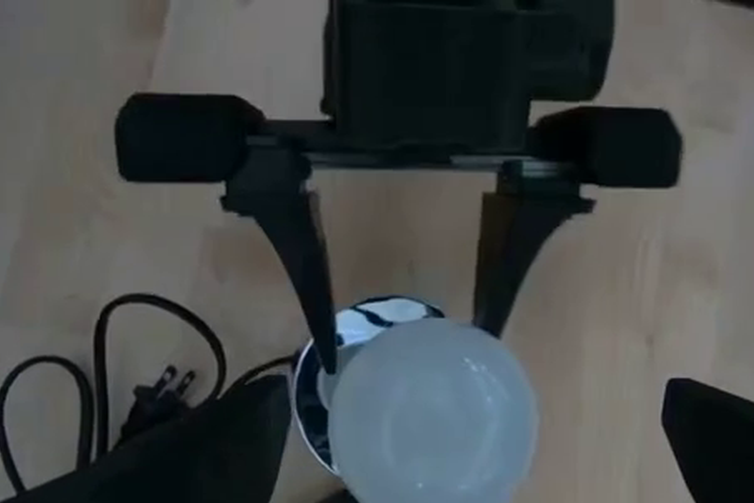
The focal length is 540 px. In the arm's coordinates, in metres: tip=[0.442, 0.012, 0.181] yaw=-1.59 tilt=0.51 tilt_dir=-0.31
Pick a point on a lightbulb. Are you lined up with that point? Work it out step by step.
Lightbulb: pixel (431, 402)
Where the gripper would land: (446, 389)
Offset right in the image ≈ -0.004 m
Offset up in the image ≈ -0.003 m
Image right, in the arm's axes = (cos(yaw), sin(yaw)) = (cos(-1.59), sin(-1.59)) = (-0.019, -1.000)
Image up, in the arm's axes = (-sin(yaw), cos(yaw)) = (1.000, -0.019)
Move = offset right · image right + offset up · image up = -0.004 · (-0.019, -1.000) + (-0.003) · (1.000, -0.019) = (-0.003, 0.004) m
New position = tip + move = (0.442, 0.012) + (-0.003, 0.004) = (0.439, 0.016) m
Length of the move = √((-0.003)² + 0.004²) = 0.005 m
Lined up (within 0.02 m)? 0.005 < 0.02, so yes
